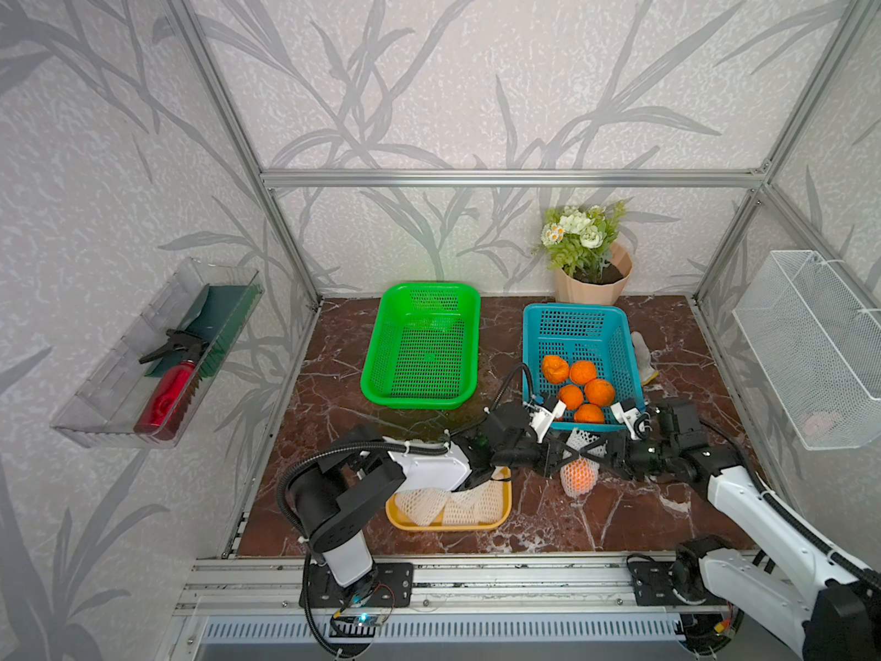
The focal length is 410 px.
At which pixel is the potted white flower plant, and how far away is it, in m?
(582, 254), 0.936 m
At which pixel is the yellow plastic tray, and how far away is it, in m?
(395, 513), 0.821 m
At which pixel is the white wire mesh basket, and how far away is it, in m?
(833, 366), 0.646 m
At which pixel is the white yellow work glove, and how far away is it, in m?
(647, 372), 1.047 m
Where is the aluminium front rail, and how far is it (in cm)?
(528, 585), 76.5 cm
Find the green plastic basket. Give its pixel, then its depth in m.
(422, 348), 1.093 m
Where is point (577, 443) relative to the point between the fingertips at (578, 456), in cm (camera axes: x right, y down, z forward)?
-0.2, -2.7, -0.5
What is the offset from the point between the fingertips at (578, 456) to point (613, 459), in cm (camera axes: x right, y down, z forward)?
4.8, -1.7, -6.8
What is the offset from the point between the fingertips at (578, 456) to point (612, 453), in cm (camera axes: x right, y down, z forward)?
4.5, -2.9, -7.0
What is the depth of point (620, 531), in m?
0.812
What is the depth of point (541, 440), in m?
0.750
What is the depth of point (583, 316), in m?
1.073
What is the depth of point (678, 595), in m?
0.727
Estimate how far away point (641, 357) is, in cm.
107.4
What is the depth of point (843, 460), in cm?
78.4
